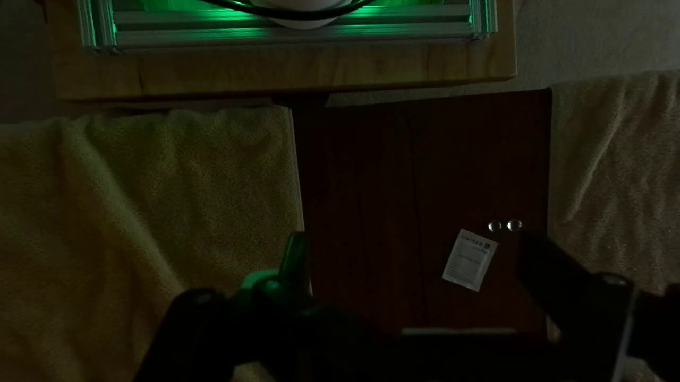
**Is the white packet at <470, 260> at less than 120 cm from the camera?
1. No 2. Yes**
2

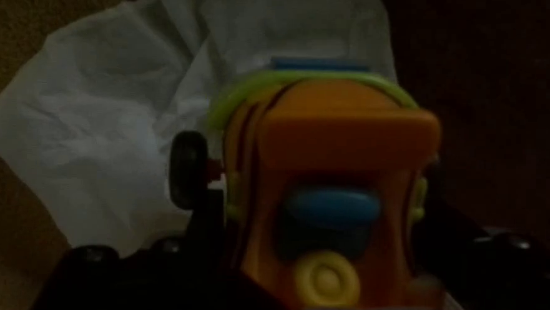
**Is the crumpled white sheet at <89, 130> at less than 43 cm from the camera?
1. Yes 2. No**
1

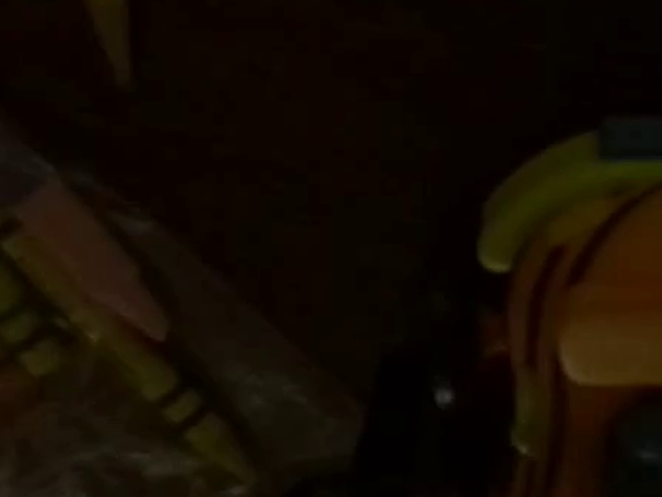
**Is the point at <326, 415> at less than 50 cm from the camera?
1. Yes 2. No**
1

